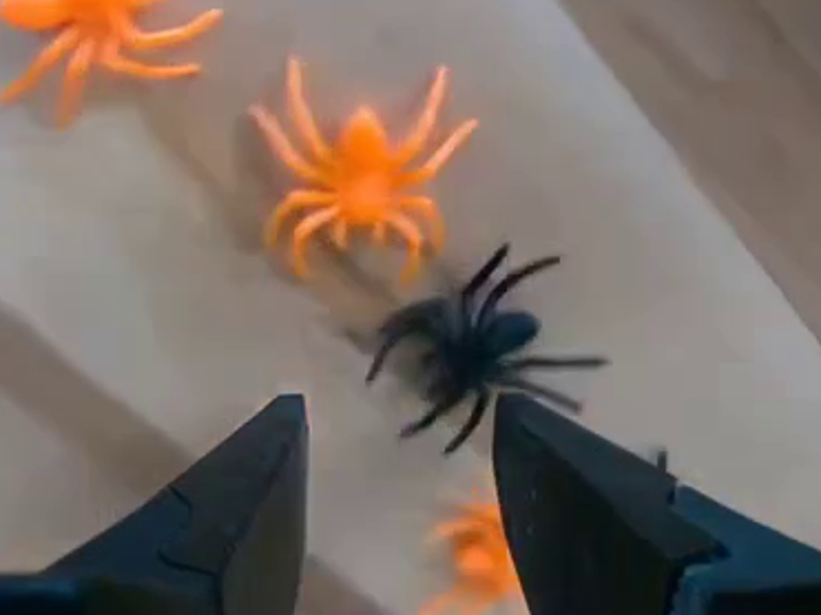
**Question:** If this shot were displayed unmirrored, unlike a selfie preview, is the black spider at (474, 335) on the left or right of the orange plastic spider at (87, 1)?
**Answer:** right

**Question:** Would a right-to-left scan of this photo reach the orange plastic spider at (87, 1) before the black spider at (474, 335)?
**Answer:** no

